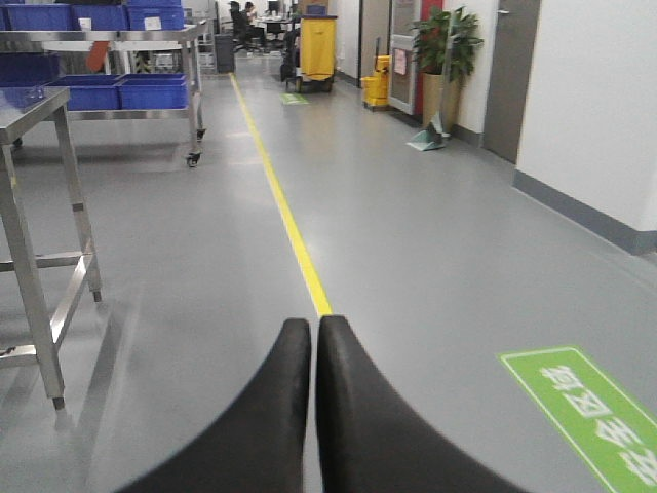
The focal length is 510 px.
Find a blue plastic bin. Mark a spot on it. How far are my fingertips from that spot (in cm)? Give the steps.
Where the fingertips would meet: pixel (318, 351), depth ≈ 12.0 cm
Blue plastic bin: pixel (106, 17), depth ≈ 325.7 cm
Forward = object depth - fingertip depth = 325.7 - 12.0 = 313.7 cm
Right of the fingertips ≈ -134.2 cm
Down from the fingertips ≈ -134.1 cm
Total distance = sqrt(forward^2 + right^2 + down^2) = sqrt(313.7^2 + (-134.2)^2 + (-134.1)^2) = 366.6 cm
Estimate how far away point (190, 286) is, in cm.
203.5
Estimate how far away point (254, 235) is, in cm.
249.4
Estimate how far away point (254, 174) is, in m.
3.407
